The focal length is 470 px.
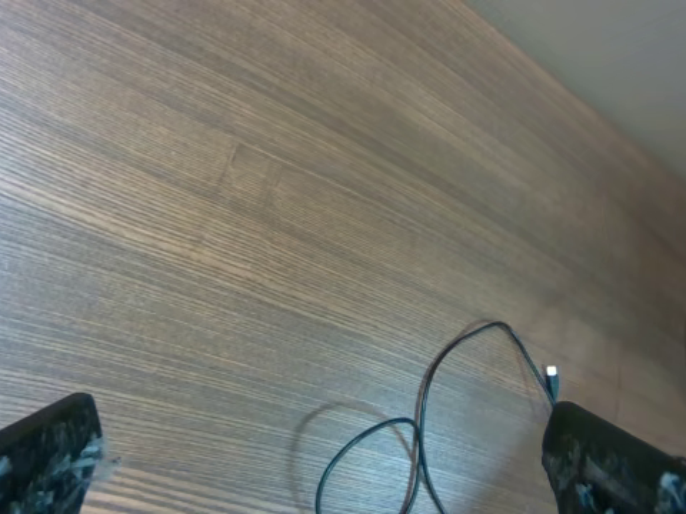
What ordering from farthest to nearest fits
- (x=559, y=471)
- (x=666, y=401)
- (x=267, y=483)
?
(x=666, y=401), (x=267, y=483), (x=559, y=471)

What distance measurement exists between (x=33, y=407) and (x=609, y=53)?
0.653 m

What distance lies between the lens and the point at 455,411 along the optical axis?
0.393 meters

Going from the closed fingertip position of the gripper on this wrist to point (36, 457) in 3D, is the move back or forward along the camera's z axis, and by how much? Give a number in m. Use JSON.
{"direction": "back", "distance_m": 0.022}

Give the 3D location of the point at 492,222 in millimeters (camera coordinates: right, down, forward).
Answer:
(148, -35, 464)

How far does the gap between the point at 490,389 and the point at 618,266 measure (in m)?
0.271

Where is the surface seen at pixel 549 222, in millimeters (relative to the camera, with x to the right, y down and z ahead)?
(226, -38, 513)

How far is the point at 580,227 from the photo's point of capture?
54.2 cm

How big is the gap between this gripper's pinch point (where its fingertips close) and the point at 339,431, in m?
0.256

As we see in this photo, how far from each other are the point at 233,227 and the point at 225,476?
0.533ft

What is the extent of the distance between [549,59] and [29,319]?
597 mm

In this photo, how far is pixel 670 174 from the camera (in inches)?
27.08

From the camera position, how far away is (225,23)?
351 mm

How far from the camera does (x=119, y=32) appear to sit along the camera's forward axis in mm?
307

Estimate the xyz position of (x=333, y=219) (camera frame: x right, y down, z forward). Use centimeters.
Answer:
(-0.8, -3.0, 36.7)

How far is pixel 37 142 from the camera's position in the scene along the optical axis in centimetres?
26.8

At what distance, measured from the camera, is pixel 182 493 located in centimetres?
27.3

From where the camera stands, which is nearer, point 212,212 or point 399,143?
point 212,212

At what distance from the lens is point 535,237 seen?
495 mm

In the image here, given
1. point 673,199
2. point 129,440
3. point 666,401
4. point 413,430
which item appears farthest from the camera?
point 673,199

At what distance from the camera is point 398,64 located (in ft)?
1.440

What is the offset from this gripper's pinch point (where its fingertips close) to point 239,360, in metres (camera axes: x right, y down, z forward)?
(-0.065, 0.035, 0.211)

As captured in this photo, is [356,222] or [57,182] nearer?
[57,182]

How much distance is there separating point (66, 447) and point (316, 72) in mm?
361

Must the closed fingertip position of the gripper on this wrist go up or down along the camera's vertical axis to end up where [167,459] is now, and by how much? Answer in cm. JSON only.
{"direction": "down", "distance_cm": 8.7}

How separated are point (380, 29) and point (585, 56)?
282mm

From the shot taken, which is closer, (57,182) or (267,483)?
(57,182)
